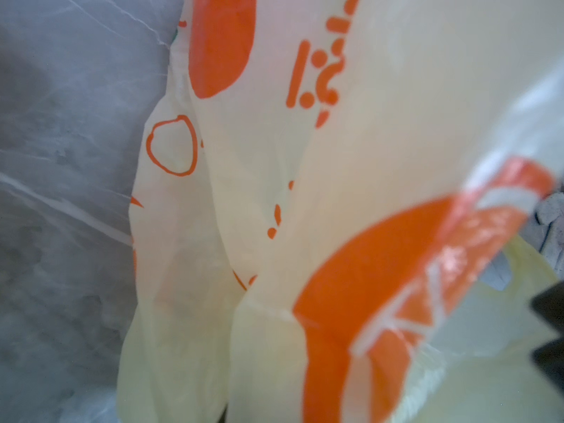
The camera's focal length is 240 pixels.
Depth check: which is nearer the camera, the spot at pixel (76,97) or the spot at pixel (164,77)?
spot at pixel (76,97)
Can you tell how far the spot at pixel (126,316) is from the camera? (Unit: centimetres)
11.6
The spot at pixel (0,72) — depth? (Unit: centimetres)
10.3
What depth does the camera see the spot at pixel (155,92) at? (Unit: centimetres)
13.8
